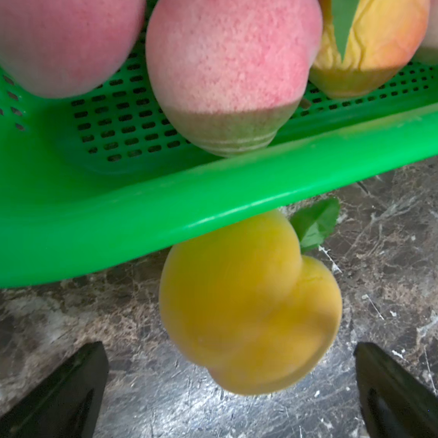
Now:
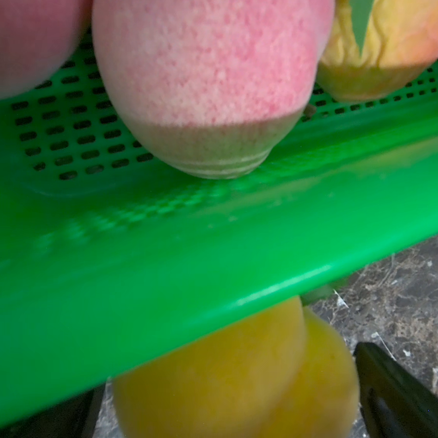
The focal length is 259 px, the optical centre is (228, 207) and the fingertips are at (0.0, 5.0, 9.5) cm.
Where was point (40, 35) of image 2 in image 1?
[110, 49]
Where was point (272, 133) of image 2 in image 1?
[276, 118]
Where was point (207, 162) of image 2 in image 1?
[228, 141]
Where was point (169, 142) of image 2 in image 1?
[201, 126]
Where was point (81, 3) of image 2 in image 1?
[137, 27]
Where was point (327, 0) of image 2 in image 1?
[317, 23]
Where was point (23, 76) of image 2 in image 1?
[94, 79]
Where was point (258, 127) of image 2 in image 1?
[267, 113]
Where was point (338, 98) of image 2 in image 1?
[330, 96]
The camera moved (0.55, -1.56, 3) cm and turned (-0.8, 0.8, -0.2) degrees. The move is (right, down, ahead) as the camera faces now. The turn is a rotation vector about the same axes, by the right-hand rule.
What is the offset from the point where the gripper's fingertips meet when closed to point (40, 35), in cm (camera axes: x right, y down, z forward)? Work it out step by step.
Same point in image 1: (110, 49)
Lens distortion: small
Without the rotation = (110, 49) rotated by (0.8, -0.8, 0.2) degrees = (105, 43)
Disparity in x = 105 - 40 = 65 px
Pixels from centre = 105 - 228 = -123 px
Depth = (focal length · move right - pixels from centre · move ahead) / disparity = (259 · 0.55 - (-123) · 3) / 65 = (142.45 - (-369)) / 65 = 511.45 / 65 = 7.9 cm
Right of the camera ≈ -5.7 cm
Down from the camera ≈ -4.9 cm
From the fingertips = (right, down, depth) - fingertips = (-5.7, -4.9, 7.9) - (0.0, 5.0, 9.5) = (-5.7, -9.9, -1.6) cm
Is that point where the fingertips would close? no
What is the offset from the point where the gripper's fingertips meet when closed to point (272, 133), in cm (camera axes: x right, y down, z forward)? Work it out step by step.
Same point in image 1: (276, 118)
Lens distortion: small, but non-square pixels can throw off triangulation
Depth ≈ 8.1 cm
Right of the camera = (x - centre x) · depth / focal length = (272 - 228) · 8.1 / 259 = 1.4 cm
Down from the camera = (y - centre y) · depth / focal length = (133 - 207) · 8.1 / 259 = -2.3 cm
From the fingertips = (right, down, depth) - fingertips = (1.4, -2.3, 8.1) - (0.0, 5.0, 9.5) = (1.4, -7.3, -1.4) cm
Is that point where the fingertips would close? no
